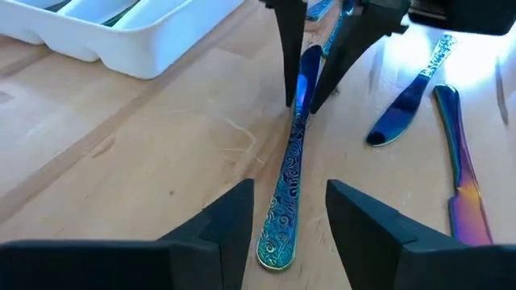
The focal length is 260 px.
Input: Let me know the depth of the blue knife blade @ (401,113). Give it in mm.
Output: 210 millimetres
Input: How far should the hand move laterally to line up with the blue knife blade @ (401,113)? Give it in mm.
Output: 103 millimetres right
